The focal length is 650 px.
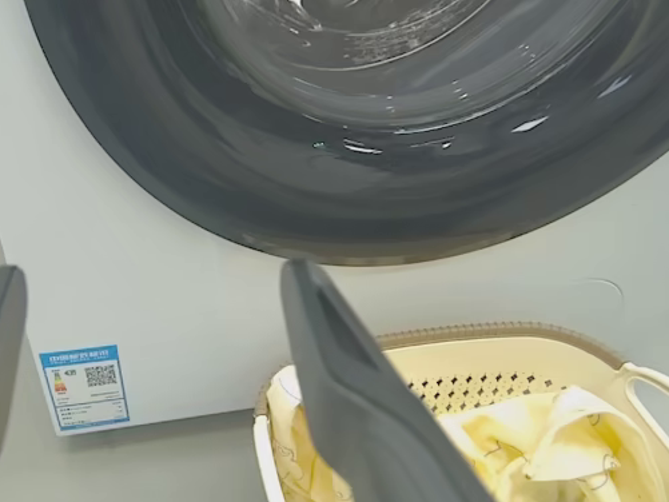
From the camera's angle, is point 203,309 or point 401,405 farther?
point 203,309

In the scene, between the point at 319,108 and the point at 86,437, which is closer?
the point at 319,108

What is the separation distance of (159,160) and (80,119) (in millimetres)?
58

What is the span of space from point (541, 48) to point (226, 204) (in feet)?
0.823

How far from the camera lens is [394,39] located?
496mm

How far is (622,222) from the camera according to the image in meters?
0.630

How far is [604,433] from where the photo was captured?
53.8cm

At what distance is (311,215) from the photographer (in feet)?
1.535

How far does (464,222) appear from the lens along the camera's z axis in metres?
0.508

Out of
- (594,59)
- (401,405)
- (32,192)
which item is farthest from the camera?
(594,59)

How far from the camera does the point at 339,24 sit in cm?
47.7

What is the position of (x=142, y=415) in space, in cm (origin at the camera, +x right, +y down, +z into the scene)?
(-17.7, 15.8, 59.9)

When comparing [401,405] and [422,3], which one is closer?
[401,405]

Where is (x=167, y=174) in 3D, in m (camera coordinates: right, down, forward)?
(-0.107, -0.049, 0.416)

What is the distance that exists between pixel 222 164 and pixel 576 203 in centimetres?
26.0

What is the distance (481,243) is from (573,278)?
16.7 cm

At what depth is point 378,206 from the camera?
0.482m

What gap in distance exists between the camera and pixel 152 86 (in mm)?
388

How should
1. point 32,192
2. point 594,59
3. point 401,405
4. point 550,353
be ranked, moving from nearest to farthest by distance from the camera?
point 401,405, point 32,192, point 594,59, point 550,353

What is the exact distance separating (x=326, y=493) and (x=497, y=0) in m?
0.377

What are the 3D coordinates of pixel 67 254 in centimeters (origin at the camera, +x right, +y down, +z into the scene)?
(-19.7, 0.5, 46.2)

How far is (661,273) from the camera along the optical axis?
0.694 m

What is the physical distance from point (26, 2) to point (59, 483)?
446mm
